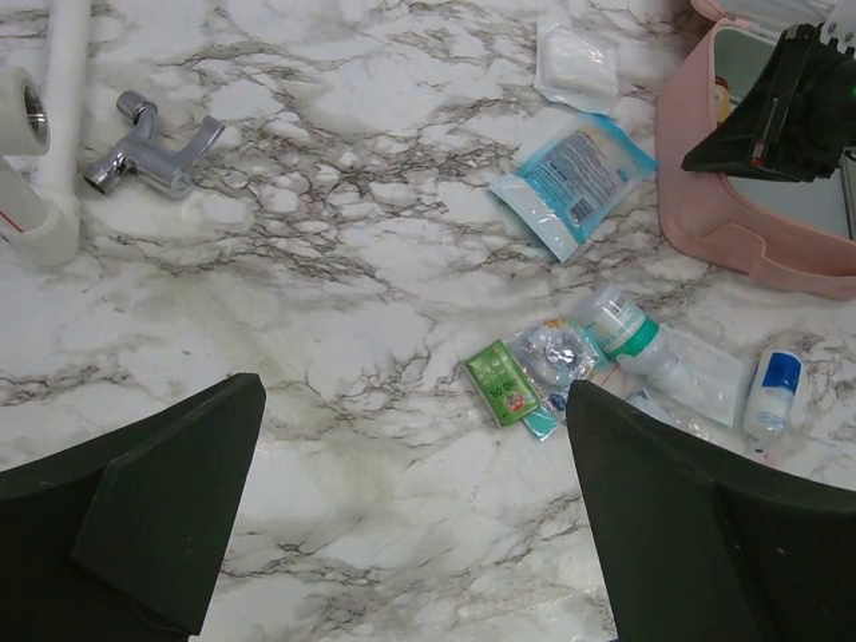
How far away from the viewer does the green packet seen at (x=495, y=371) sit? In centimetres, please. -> 39.5
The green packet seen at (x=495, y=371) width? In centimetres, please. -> 3.6
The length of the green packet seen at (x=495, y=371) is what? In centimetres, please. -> 5.8
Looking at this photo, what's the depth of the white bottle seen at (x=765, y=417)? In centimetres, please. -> 44.2
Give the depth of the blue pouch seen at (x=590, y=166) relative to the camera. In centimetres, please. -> 49.6
